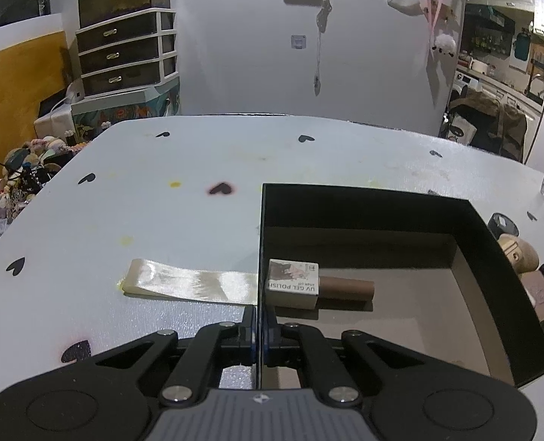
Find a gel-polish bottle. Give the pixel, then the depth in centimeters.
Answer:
[318, 286], 19.9 centimeters

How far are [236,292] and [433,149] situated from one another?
478 millimetres

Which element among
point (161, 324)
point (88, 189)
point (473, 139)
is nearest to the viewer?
point (161, 324)

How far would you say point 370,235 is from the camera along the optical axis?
0.835 feet

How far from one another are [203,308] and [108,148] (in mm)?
389

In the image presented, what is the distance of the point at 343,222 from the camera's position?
0.25 metres

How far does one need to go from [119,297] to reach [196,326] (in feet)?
0.25

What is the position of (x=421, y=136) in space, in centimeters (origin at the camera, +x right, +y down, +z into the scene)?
(32.1, -18.7, 52.8)

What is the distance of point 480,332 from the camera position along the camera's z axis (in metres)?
0.18

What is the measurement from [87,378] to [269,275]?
16.2 cm

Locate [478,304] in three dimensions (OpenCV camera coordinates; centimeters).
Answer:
(18.9, 7.0, 19.6)

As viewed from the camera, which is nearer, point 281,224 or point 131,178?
point 281,224

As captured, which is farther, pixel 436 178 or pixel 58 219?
pixel 436 178

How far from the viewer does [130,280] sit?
0.718ft

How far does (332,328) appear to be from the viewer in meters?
0.19

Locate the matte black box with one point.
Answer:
(503, 273)

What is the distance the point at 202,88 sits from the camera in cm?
102.9

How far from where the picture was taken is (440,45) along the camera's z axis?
783mm

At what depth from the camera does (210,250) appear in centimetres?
25.4
